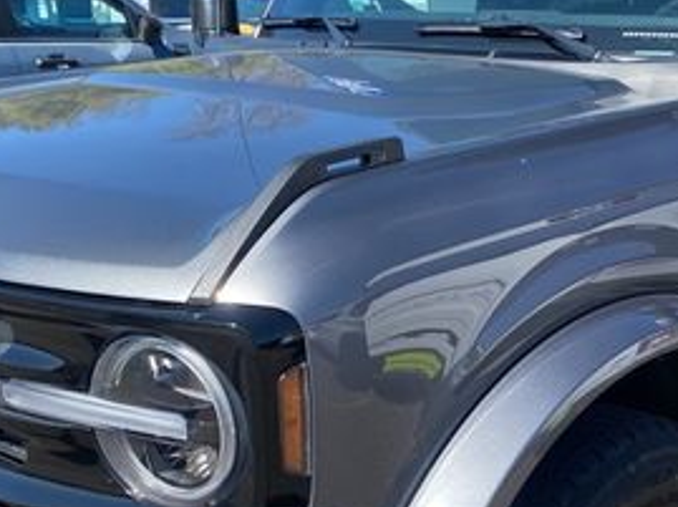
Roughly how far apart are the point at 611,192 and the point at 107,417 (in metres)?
0.96

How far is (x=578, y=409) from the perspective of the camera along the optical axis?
1994 mm

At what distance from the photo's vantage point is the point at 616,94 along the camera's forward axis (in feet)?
8.32

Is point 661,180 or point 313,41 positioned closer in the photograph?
point 661,180

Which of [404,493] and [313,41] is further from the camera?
[313,41]

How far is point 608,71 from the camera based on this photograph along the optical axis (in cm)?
271

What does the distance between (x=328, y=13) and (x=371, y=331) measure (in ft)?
6.28

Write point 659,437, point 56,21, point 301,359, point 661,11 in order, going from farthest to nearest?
point 56,21, point 661,11, point 659,437, point 301,359

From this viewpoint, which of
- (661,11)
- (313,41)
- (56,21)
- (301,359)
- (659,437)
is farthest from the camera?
(56,21)

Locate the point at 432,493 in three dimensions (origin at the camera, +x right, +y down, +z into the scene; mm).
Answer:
(139, 357, 1868)

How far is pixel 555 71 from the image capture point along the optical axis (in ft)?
9.07

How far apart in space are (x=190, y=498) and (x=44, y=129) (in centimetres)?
88

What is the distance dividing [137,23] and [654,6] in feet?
18.7

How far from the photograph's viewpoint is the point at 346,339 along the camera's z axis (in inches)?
70.3

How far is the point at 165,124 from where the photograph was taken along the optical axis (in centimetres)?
234

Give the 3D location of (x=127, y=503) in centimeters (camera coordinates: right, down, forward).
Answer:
(-31, 37, 188)

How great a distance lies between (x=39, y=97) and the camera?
109 inches

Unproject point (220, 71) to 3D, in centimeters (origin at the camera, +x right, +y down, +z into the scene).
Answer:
(-26, -41, 295)

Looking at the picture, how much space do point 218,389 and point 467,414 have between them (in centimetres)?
41

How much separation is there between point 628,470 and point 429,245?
56cm

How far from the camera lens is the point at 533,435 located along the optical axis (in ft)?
6.26

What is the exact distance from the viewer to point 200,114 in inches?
94.5
